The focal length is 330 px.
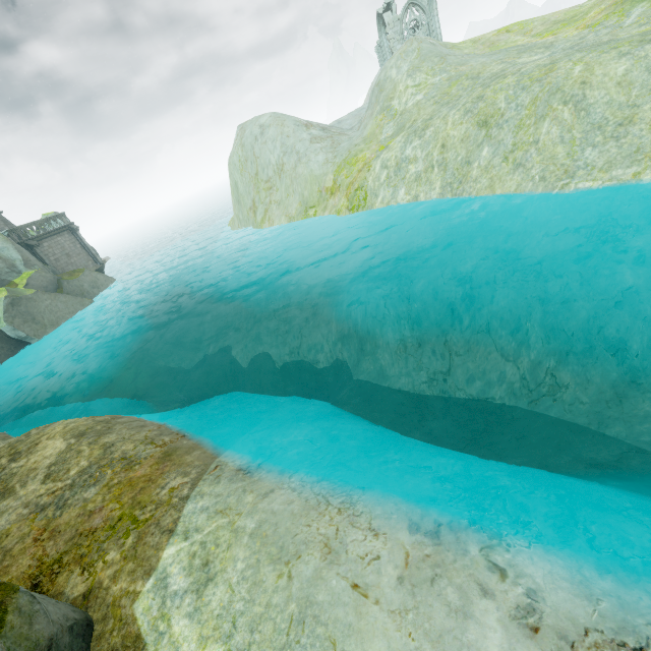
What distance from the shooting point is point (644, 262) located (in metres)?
9.79

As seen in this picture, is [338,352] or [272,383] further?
[272,383]

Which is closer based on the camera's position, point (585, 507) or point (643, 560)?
point (643, 560)

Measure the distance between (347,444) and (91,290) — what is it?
37715mm

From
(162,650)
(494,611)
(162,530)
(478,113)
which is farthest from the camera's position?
(478,113)

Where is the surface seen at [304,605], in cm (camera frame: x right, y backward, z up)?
(-28, -430, -371)

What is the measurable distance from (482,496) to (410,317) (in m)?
10.9

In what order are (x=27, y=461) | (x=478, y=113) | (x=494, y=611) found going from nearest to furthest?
1. (x=494, y=611)
2. (x=27, y=461)
3. (x=478, y=113)

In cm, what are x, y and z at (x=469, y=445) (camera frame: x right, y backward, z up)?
(556, -1257, -462)

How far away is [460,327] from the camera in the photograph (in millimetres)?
14117

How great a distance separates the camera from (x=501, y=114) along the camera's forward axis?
49.3 feet

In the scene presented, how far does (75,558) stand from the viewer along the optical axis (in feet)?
19.5

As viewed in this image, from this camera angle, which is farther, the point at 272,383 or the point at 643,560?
the point at 272,383

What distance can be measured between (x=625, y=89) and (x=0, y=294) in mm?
40825

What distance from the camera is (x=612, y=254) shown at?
34.2 ft

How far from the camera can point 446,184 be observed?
1703 centimetres

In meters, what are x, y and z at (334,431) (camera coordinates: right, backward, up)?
(0.22, -8.20, -2.68)

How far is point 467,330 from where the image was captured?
1391 centimetres

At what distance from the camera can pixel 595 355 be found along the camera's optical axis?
34.3 ft

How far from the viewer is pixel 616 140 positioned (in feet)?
38.1

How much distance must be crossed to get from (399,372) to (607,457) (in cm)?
805

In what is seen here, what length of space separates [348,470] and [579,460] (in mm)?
7273

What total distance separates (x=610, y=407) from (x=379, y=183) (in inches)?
643
